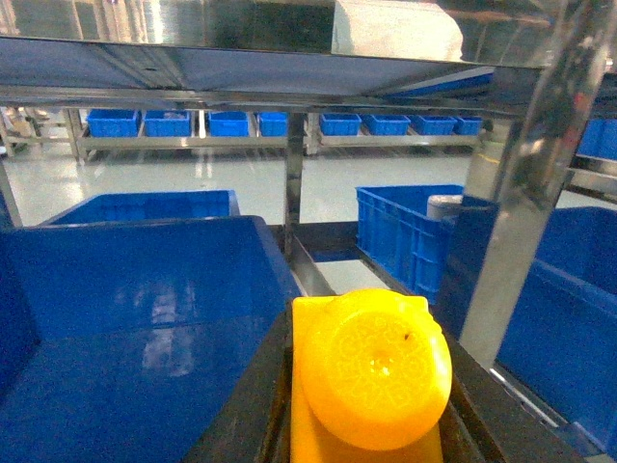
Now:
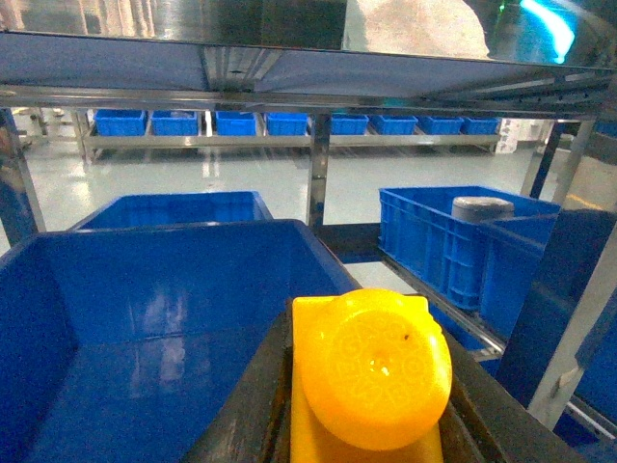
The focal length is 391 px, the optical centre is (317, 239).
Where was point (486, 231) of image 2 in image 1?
[446, 227]
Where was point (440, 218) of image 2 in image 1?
[408, 215]
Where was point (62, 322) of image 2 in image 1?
[24, 316]
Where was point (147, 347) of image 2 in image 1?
[111, 341]
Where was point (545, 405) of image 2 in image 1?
hidden
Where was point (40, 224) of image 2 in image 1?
[17, 221]
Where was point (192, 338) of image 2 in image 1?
[155, 331]
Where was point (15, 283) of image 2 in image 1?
out of view
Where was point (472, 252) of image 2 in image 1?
[436, 248]
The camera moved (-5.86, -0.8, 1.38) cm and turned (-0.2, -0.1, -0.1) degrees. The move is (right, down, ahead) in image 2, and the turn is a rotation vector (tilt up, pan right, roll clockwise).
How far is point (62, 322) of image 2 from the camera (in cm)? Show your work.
Match in image 1: (24, 316)
Lens distortion: small
Corrected for the turn = (24, 316) rotated by (0.2, 0.1, 0.1) degrees = (25, 314)
Shift in x = 25 - 62 = -37 px
Pixels from centre = 25 - 317 = -292 px
Depth = (focal length * move right - pixels from centre * move ahead) / shift = (391 * (-5.86) - (-292) * 1.38) / (-37) = (-2291.26 - (-402.96)) / (-37) = -1888.3 / (-37) = 51.0 cm
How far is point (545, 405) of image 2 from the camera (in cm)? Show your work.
Match in image 1: hidden, so can't triangulate
Depth by eye ~ 29.7 cm
